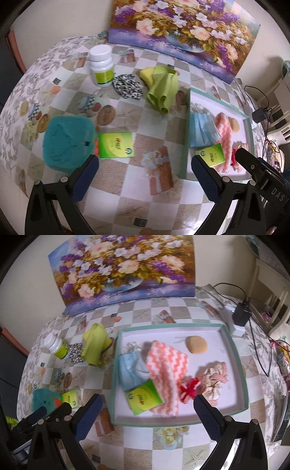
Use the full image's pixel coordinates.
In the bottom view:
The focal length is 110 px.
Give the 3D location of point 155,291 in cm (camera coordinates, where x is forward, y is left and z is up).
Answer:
(36.2, -3.3, 27.2)

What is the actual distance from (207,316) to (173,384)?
0.877 ft

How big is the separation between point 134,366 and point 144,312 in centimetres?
21.1

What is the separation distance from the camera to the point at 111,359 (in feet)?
0.934

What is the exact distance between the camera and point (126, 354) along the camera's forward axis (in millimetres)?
246

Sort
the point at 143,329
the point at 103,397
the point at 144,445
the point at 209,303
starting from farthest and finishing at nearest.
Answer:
the point at 209,303 → the point at 143,329 → the point at 103,397 → the point at 144,445

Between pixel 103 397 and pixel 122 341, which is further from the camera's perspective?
pixel 122 341

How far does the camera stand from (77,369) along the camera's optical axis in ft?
0.949

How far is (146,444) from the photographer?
0.183 meters

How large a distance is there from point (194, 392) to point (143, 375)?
0.103 meters

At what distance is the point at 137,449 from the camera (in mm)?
179

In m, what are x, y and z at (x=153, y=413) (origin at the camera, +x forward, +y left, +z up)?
(0.210, -0.014, -0.104)

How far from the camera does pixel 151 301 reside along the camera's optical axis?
369mm

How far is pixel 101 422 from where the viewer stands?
0.215 meters

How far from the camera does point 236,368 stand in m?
0.208

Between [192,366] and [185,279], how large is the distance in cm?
32.7

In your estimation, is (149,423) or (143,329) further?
(143,329)
